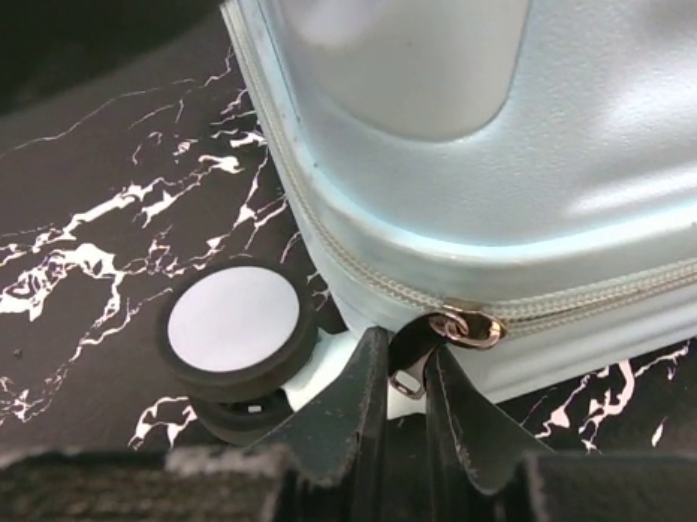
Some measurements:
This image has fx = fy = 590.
Once the picture is given a quarter turn to the right, is the luggage @ (597, 132) positioned higher or lower than the wheel @ (238, 325)?
lower

Suppose the picture is spun 180°: on which side of the zipper @ (521, 317) does the wheel @ (238, 325) land, left or right?
right

If you rotated this photo by 180 degrees, would the zipper @ (521, 317) be the higher of the two, compared with the luggage @ (597, 132)?
yes

A horizontal line sweeps up the photo from the bottom edge. Which of the luggage @ (597, 132) or the zipper @ (521, 317) does it touch first?
the zipper

In a depth visualization where nearer surfaces are drawn brighter, which would appear darker, the wheel @ (238, 325) or the zipper @ (521, 317)?
the wheel

